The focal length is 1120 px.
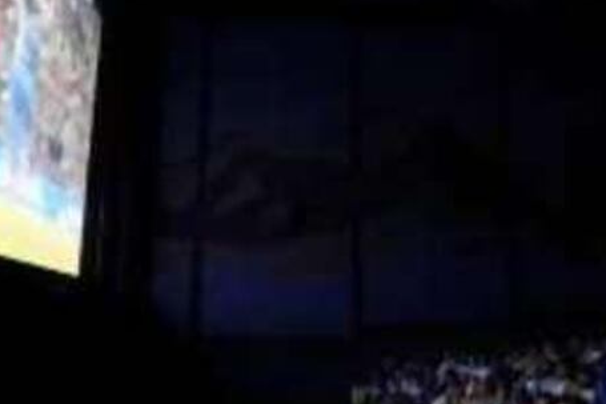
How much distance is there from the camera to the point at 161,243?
44.7ft

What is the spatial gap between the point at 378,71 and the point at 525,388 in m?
7.60

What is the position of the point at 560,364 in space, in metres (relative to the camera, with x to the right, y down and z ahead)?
(1.95, 1.23, 8.37)

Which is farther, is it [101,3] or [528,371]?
[101,3]

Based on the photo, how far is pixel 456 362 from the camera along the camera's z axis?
12.3 metres

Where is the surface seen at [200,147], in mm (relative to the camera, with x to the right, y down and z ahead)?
(-1253, -668, 13806)

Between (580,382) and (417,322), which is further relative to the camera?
(417,322)

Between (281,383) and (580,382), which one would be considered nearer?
(580,382)

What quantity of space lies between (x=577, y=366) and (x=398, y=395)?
208cm

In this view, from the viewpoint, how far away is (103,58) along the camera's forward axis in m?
11.3

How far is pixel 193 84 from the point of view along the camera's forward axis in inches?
549

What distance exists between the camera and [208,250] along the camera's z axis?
13.6 m

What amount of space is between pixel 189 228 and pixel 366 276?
2.23m

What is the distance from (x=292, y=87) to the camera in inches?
551

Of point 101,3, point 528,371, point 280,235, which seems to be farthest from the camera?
point 280,235

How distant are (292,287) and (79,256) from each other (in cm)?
459

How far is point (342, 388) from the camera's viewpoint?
13400mm

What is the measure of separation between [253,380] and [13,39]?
7.65m

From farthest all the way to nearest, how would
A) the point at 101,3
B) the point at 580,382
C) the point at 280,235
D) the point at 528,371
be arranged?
1. the point at 280,235
2. the point at 101,3
3. the point at 528,371
4. the point at 580,382

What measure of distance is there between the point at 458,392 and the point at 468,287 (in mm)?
4690

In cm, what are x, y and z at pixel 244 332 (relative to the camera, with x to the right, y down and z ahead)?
(-70, 157, 1345)

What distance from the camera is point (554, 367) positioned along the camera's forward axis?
839cm

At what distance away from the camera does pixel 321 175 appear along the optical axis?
13.8m
